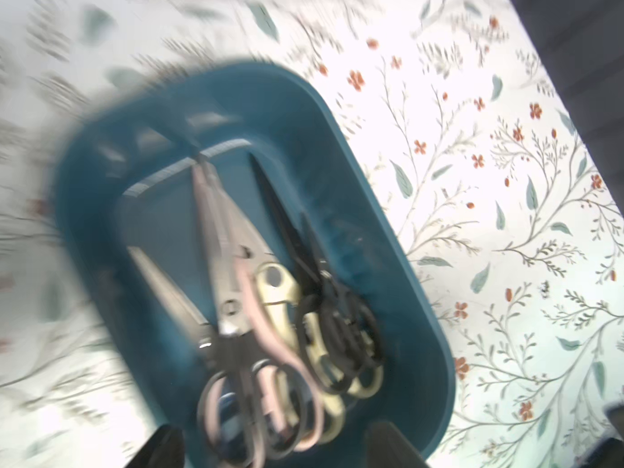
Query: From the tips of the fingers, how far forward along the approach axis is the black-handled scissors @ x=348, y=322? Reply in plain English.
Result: Roughly 11.1 cm ahead of the tips.
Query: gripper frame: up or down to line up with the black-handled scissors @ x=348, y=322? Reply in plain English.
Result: It's down in the gripper's frame.
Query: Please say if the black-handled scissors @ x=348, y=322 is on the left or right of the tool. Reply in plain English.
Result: Should be right.
